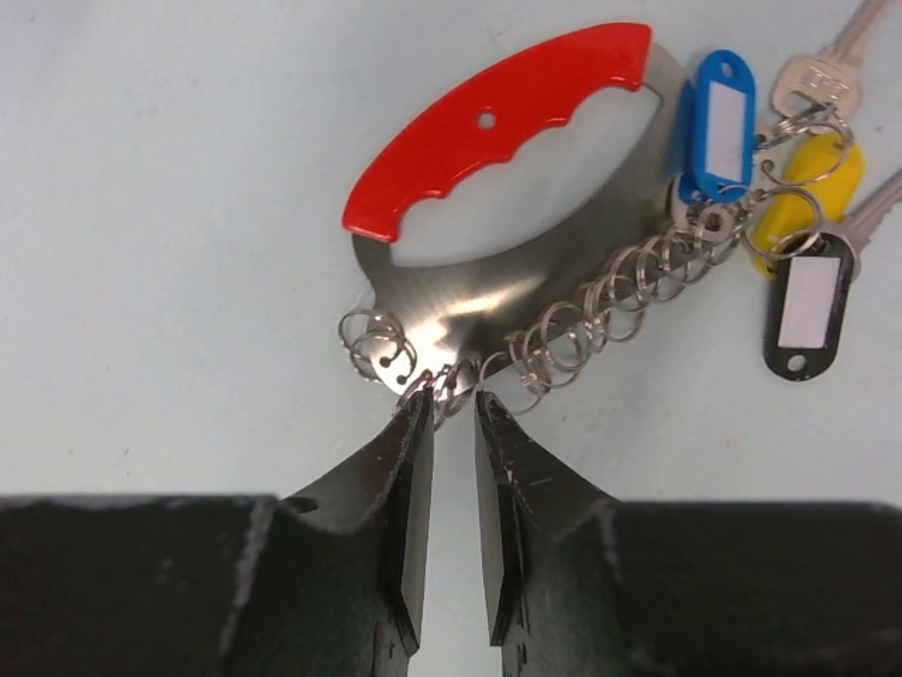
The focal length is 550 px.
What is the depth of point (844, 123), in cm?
17.7
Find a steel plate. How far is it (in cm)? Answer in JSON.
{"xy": [564, 268], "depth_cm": 19.0}
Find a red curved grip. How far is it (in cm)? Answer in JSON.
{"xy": [493, 134], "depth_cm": 18.6}
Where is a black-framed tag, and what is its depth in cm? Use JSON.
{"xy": [804, 303], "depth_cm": 18.2}
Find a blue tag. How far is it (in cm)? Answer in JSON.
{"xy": [722, 124], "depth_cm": 17.4}
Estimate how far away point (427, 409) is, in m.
0.150
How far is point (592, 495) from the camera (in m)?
0.081
